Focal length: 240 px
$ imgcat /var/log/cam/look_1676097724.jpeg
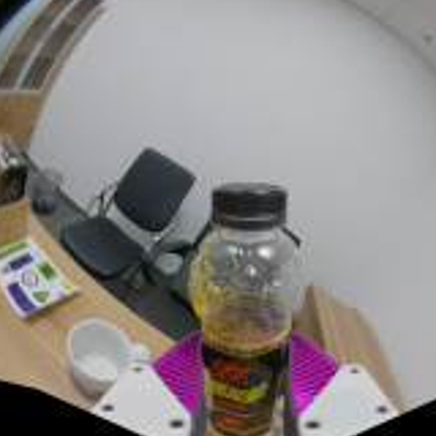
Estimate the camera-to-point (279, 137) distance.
around 133cm
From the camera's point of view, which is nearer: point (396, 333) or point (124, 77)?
point (396, 333)
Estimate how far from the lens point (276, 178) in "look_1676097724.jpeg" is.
around 139cm
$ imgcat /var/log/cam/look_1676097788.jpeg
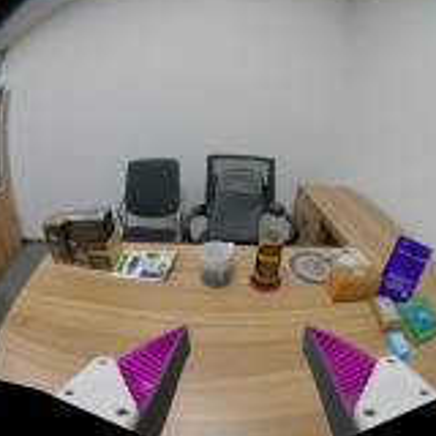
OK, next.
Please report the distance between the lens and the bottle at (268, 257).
around 57cm
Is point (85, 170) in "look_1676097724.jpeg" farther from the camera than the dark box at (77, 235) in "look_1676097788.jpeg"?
yes
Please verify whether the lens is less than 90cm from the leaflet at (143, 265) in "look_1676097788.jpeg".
yes
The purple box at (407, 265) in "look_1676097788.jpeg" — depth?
around 51cm
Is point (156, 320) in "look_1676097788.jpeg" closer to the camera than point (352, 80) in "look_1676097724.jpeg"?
yes
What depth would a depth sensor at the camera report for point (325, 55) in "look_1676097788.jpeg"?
around 140cm
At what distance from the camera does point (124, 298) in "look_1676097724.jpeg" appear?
around 138cm
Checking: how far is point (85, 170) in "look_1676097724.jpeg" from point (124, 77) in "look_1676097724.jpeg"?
around 76cm
